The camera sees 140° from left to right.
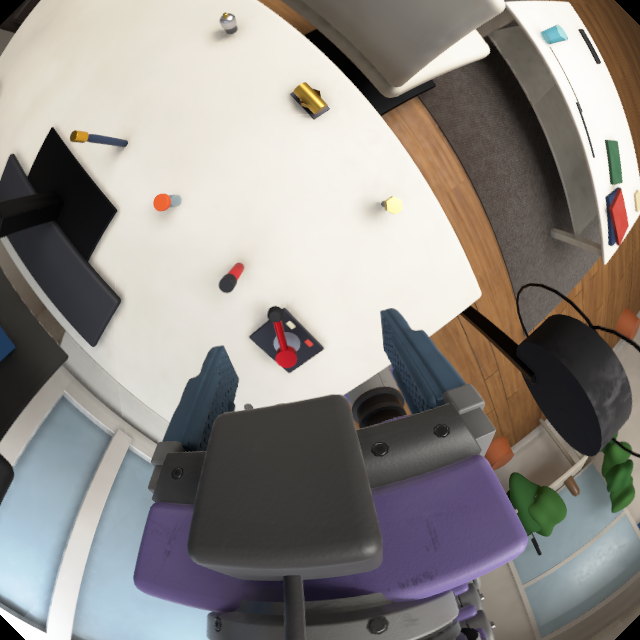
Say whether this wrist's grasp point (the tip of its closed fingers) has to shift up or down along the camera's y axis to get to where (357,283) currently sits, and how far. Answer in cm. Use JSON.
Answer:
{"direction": "up", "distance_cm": 7.2}

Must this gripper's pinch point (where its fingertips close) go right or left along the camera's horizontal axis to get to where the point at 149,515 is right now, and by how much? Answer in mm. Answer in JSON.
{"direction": "left", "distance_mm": 39}

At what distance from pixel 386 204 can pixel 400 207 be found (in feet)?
0.06

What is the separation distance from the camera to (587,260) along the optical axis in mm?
1211

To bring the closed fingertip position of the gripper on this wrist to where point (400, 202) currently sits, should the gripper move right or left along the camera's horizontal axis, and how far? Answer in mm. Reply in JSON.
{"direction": "right", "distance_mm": 111}

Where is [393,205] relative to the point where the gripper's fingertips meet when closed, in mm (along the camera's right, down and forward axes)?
(102, -161, 143)

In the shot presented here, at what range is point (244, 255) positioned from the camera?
1.173 ft

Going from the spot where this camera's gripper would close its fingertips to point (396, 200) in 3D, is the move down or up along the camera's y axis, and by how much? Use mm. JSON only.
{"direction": "up", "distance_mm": 167}

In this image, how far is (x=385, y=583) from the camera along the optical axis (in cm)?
3.1

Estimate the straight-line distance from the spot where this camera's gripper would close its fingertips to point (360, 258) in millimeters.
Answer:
252

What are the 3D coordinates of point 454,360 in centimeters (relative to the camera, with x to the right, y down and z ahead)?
(83.9, 25.3, 147.5)

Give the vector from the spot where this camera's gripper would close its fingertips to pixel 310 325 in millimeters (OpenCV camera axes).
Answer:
(-6, -8, 262)

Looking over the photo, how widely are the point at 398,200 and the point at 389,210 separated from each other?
0.02 m

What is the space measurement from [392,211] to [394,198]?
0.68 inches

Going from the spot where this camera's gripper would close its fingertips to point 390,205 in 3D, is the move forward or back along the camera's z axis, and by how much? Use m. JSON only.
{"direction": "forward", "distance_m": 0.143}

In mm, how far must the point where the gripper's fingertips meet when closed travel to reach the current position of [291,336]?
262

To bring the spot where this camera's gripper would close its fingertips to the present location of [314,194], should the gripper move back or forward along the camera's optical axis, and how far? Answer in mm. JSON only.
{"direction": "forward", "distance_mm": 170}

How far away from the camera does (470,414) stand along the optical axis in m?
0.07

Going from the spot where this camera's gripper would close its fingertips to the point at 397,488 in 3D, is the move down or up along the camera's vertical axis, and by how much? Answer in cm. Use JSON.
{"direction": "down", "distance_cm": 2.2}

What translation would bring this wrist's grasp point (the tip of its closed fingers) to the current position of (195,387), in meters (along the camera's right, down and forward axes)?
(-0.052, 0.017, -0.041)
